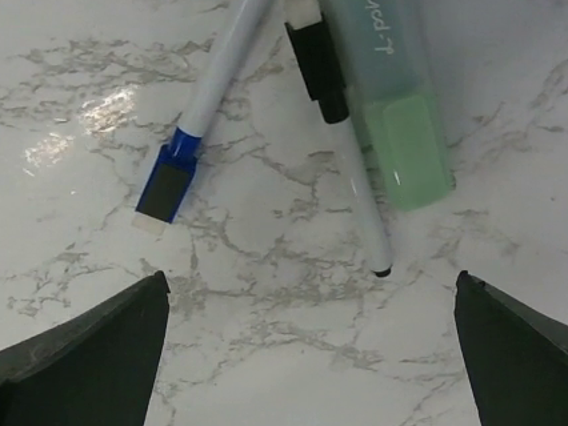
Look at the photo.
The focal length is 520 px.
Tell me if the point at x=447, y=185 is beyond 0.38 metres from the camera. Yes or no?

no

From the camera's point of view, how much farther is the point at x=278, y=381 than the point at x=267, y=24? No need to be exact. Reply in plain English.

Just about 0.08 metres.

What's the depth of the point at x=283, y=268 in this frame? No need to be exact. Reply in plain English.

Somewhere near 0.21 metres.

